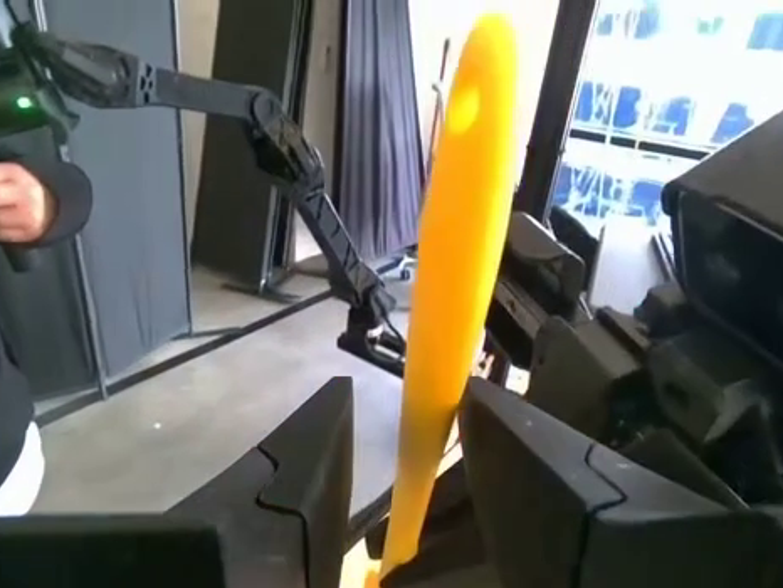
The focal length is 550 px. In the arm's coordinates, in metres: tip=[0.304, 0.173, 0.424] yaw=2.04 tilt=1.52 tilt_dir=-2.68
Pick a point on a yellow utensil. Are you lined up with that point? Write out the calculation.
Yellow utensil: at (449, 288)
Where the gripper would land if lowered vertically: (410, 420)
Error right in the picture: about 0.002 m
Error up in the picture: about -0.010 m, after correcting for the viewing angle (in raw pixels, the point is above the landing spot)
Picture right, in the arm's axes = (cos(yaw), sin(yaw)) = (cos(2.04), sin(2.04)) = (-0.452, 0.892)
Picture up, in the arm's axes = (-sin(yaw), cos(yaw)) = (-0.892, -0.452)
Move = error right * picture right + error up * picture up = 0.002 * (-0.452, 0.892) + (-0.010) * (-0.892, -0.452) = (0.008, 0.006) m
Goal = tip + move = (0.304, 0.173) + (0.008, 0.006) = (0.312, 0.179) m
Distance to move = sqrt(0.008^2 + 0.006^2) = 0.010 m
Lined up (within 0.02 m)? 0.010 < 0.02, so yes
